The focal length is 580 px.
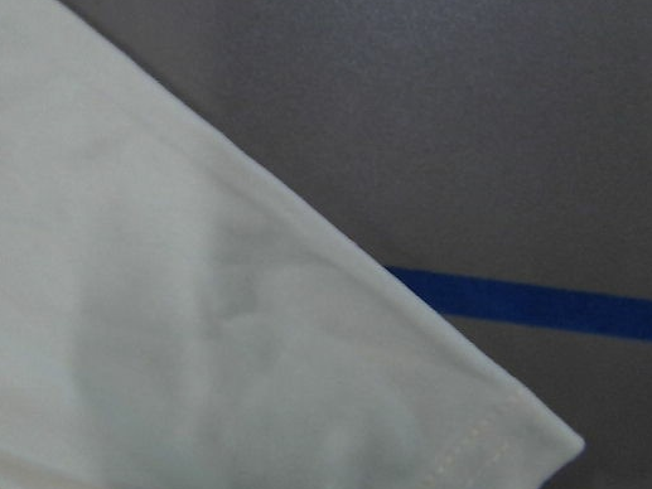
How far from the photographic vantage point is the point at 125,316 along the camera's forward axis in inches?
5.81

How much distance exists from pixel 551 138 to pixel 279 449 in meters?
0.103

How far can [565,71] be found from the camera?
5.59 inches

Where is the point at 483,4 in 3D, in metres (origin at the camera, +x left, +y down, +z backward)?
(-0.039, -0.060, -0.142)

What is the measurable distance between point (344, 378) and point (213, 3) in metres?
0.099

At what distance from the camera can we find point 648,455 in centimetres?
14.5

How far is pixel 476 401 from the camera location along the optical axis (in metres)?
0.145

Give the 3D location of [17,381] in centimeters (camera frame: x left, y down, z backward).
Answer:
(7.8, 3.4, -15.0)

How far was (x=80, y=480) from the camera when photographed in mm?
150

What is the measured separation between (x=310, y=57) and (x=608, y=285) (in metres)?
0.093

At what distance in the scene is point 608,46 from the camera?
0.464 ft

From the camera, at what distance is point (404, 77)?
5.65 inches

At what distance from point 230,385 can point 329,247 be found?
0.043 m

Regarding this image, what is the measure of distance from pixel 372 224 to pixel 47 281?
8.3 cm

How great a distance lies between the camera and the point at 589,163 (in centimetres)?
14.3

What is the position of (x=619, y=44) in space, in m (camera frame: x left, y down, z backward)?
(-0.073, -0.049, -0.141)

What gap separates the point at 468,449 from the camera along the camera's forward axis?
5.72 inches

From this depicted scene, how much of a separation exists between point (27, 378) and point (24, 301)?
19 millimetres
